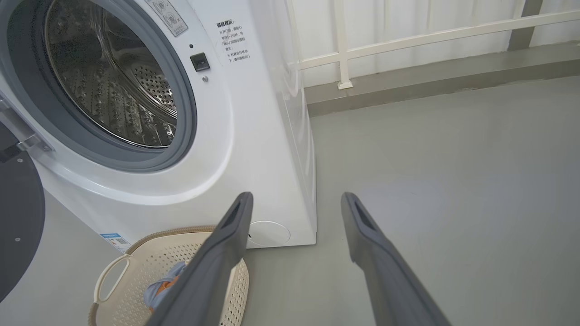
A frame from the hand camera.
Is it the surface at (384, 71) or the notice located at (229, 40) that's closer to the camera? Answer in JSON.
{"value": "notice located at (229, 40)"}
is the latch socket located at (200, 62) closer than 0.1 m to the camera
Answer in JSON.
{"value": false}
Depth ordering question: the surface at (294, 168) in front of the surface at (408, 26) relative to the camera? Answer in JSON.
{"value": true}
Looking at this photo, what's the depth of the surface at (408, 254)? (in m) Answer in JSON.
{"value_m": 0.476}
